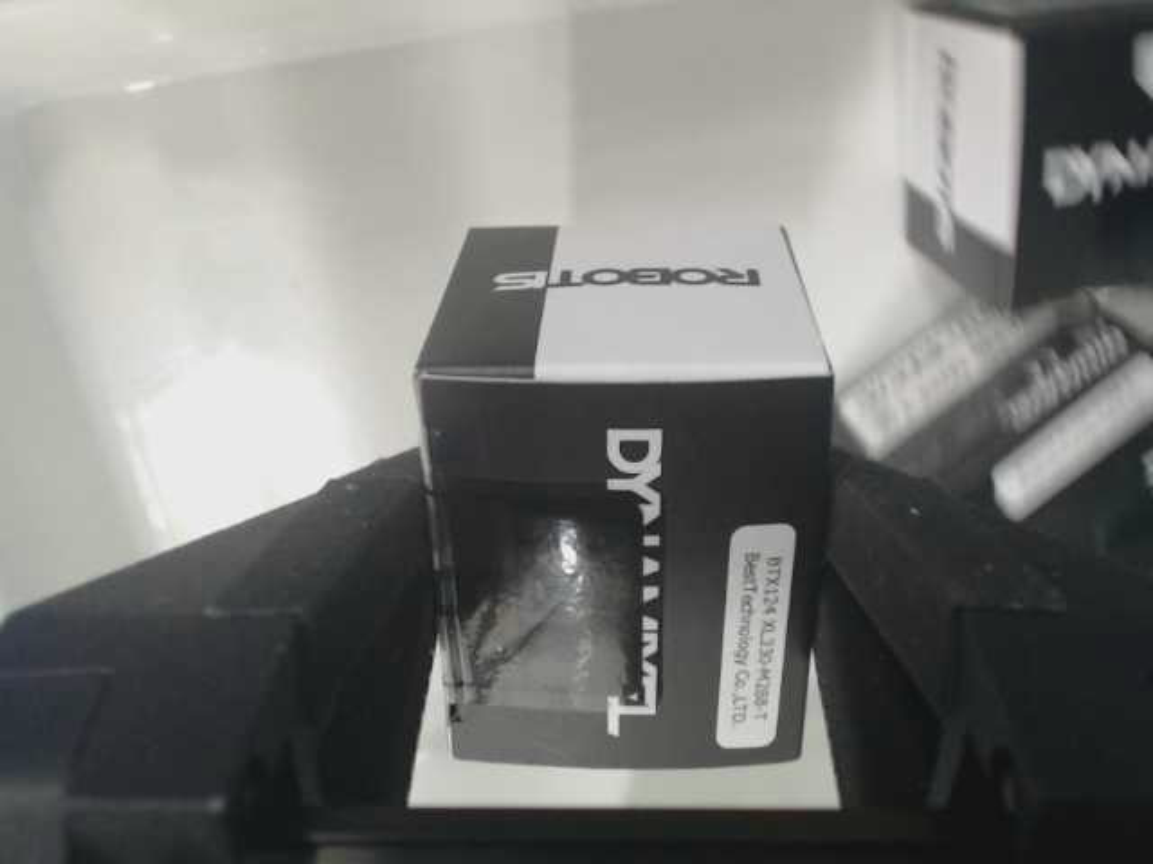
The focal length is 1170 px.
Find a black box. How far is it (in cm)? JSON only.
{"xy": [626, 387], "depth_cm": 12.4}
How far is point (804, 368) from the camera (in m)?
0.123
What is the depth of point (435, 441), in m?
0.129
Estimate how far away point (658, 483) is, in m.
0.129
